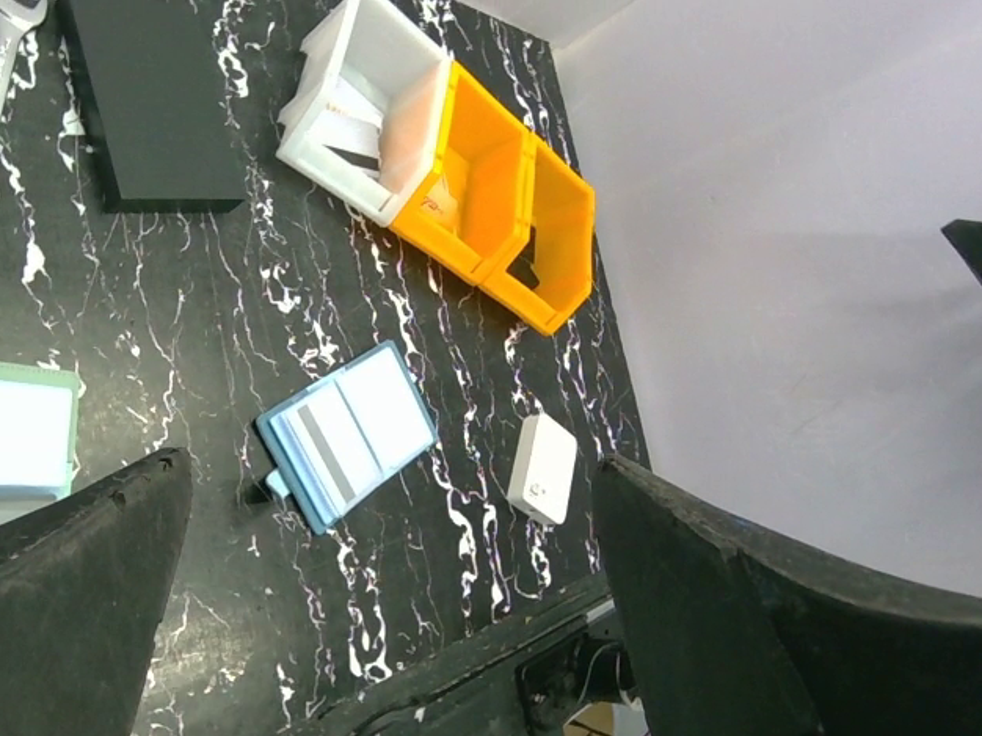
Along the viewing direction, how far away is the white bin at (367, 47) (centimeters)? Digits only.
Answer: 64.7
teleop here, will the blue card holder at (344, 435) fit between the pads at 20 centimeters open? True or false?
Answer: True
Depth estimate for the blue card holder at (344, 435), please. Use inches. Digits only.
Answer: 22.0
